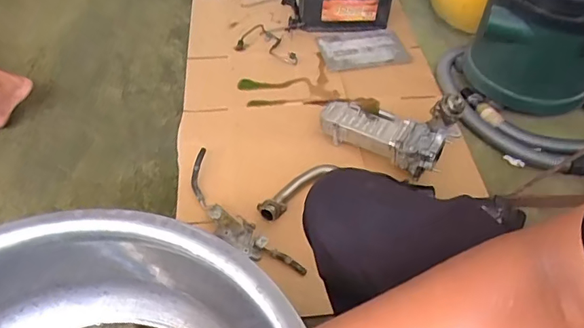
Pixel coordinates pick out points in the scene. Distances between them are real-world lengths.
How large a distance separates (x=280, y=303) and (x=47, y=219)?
27.6 centimetres

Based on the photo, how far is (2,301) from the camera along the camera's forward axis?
0.559 meters

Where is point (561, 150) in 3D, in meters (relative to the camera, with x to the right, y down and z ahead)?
(0.747, -0.037, 1.334)

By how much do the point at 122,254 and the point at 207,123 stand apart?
85.8cm

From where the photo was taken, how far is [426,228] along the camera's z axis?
490 mm

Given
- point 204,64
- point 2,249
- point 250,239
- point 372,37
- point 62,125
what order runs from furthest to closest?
point 372,37 > point 204,64 > point 62,125 > point 250,239 > point 2,249

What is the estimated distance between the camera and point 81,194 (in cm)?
118.5

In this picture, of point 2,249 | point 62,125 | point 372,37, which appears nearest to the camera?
point 2,249

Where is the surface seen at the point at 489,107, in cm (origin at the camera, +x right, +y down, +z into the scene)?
(57.4, -16.4, 139.9)

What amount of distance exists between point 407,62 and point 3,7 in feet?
4.687

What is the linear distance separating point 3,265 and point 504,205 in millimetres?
1033

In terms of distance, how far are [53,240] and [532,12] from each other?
3.808 ft

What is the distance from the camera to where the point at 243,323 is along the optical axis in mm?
542

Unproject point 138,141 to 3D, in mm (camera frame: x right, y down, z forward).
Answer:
(-421, -62, 1320)

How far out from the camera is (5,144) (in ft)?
4.260

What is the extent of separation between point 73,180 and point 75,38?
0.580 meters

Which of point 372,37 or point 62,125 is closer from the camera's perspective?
point 62,125

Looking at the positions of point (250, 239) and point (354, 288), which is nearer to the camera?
point (354, 288)

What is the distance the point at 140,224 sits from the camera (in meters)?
0.543

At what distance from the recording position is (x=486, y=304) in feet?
1.035

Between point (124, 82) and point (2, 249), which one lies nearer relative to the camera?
point (2, 249)

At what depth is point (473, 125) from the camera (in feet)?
4.336

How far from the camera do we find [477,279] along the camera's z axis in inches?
12.77
